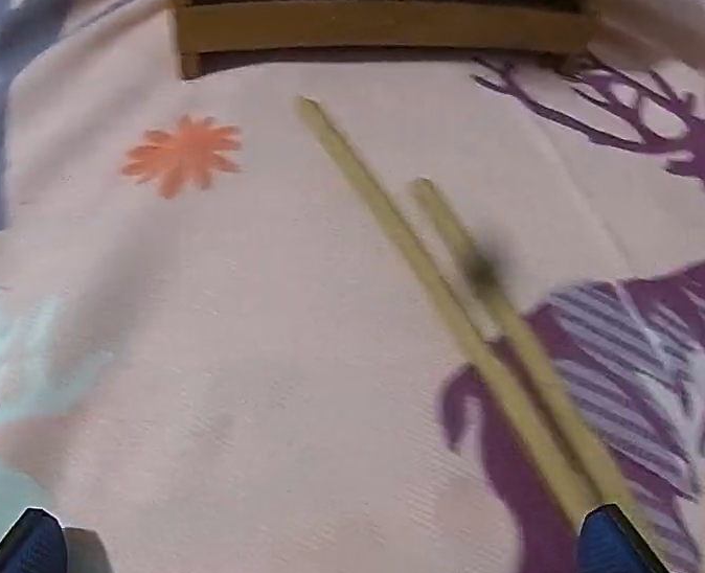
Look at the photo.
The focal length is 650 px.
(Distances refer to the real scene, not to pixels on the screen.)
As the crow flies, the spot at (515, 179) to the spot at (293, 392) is 8.9 cm.
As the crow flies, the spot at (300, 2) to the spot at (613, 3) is 14.6 cm.
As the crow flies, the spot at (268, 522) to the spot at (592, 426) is 7.2 cm.
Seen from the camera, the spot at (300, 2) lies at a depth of 18.1 cm.
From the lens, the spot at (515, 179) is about 17.4 cm away.
